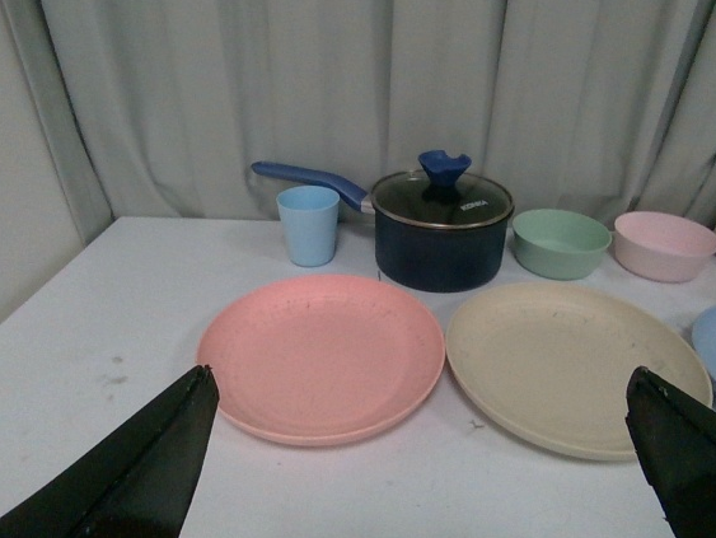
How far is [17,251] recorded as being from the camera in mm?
577

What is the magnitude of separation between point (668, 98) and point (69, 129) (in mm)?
745

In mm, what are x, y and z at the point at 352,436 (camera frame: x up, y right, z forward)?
(-128, -4, 389)

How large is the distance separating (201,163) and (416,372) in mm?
420

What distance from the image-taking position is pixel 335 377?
46.3 centimetres

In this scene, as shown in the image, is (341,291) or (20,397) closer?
(20,397)

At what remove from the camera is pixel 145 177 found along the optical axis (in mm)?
703

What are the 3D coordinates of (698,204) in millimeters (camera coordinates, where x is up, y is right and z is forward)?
(89, 467, 682)

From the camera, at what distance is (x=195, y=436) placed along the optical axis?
9.2cm

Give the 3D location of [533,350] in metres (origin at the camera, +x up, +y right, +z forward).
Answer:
(-0.079, 0.171, 0.492)

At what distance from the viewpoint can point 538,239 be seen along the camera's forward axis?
679 mm

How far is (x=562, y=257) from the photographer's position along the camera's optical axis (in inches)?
23.10

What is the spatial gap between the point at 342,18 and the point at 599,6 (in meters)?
0.282

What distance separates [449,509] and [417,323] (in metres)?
0.187

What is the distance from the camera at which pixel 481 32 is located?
566mm

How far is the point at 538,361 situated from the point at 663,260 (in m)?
0.243

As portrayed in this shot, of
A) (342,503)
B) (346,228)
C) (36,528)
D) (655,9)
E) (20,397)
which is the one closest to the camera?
(36,528)

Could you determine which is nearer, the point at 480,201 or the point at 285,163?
the point at 480,201

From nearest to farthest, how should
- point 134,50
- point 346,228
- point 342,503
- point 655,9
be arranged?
point 342,503, point 655,9, point 134,50, point 346,228

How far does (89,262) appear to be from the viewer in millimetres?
656

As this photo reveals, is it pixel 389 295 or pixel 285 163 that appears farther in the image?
pixel 285 163

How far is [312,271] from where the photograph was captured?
633 millimetres

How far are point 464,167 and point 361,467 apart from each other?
1.110 ft
